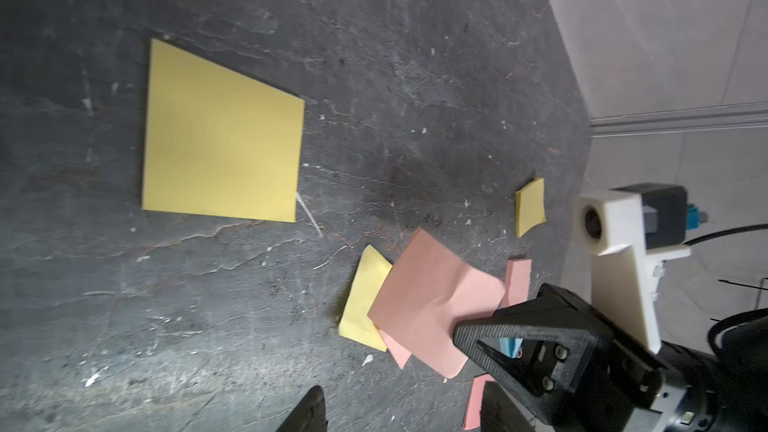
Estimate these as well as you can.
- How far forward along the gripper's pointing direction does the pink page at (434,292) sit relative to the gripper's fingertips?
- 3.1 inches more.
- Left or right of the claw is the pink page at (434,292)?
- For the pink page at (434,292), it's right.
